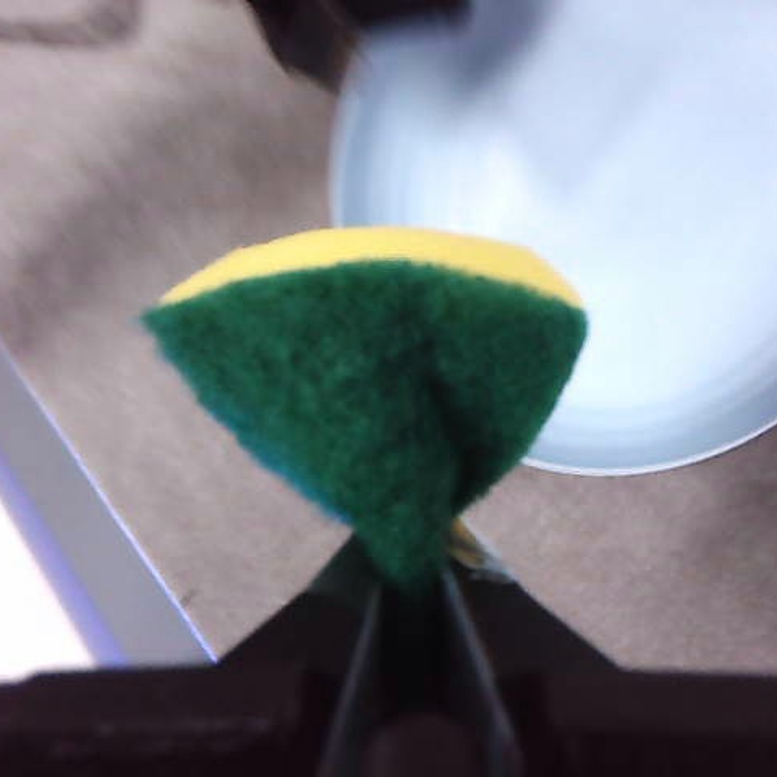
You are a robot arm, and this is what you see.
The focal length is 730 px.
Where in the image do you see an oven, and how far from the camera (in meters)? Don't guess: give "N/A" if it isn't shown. N/A
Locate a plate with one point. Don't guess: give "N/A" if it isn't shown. (692, 211)
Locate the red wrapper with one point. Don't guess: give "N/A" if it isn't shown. N/A
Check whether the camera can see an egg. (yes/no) no
